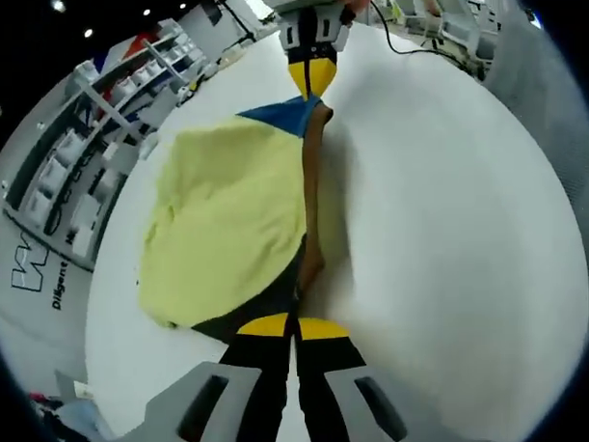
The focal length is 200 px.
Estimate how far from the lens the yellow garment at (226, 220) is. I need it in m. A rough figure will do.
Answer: around 0.19 metres
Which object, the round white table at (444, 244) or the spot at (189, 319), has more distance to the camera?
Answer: the spot at (189, 319)
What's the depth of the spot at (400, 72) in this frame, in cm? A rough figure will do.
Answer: around 22 centimetres
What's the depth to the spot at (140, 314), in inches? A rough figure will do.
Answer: around 9 inches
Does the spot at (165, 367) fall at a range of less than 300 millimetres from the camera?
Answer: yes
